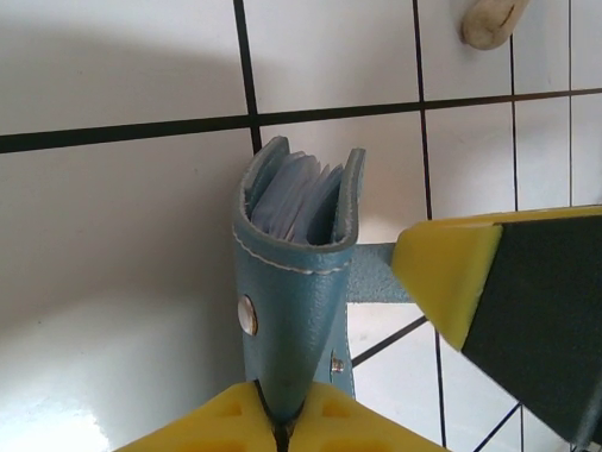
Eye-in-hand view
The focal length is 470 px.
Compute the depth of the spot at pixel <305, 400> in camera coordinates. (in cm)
The spot at pixel <305, 400> appears at a camera distance of 8.3 centimetres.
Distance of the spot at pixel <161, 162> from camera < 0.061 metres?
no
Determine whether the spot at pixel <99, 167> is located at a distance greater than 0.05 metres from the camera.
yes
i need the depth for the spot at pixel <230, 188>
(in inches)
The spot at pixel <230, 188> lies at roughly 5.8 inches from the camera.
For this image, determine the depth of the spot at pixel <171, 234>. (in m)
The distance from the camera to the spot at pixel <171, 234> is 0.133 metres.
